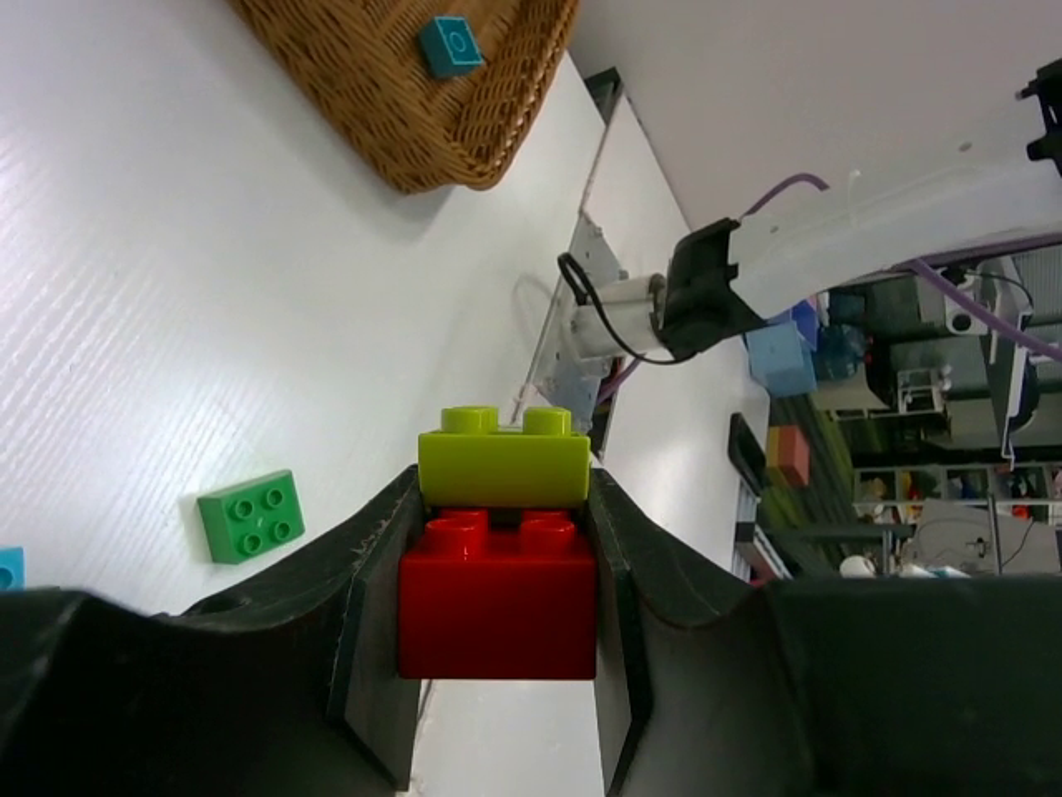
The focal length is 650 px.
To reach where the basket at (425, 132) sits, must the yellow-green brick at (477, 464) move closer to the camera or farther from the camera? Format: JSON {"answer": "farther"}
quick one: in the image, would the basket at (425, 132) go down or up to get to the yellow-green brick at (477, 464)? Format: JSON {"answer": "down"}
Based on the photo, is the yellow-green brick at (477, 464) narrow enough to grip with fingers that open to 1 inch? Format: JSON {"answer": true}
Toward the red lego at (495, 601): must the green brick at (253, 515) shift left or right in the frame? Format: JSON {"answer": "right"}
